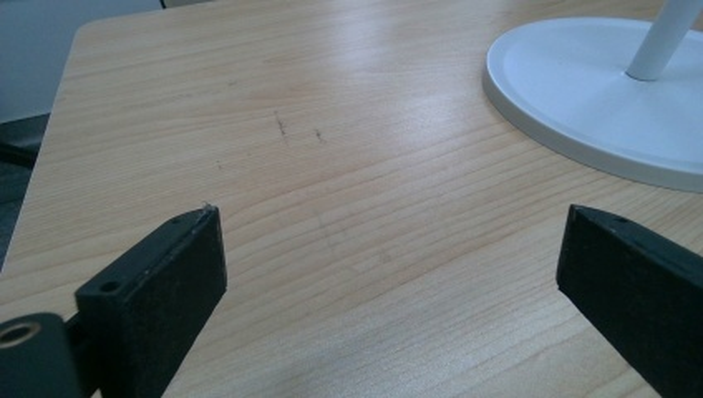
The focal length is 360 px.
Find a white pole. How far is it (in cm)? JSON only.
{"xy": [670, 32], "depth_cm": 21.7}
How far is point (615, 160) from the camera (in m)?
0.189
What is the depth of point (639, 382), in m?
0.123
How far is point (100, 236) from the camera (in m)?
0.176
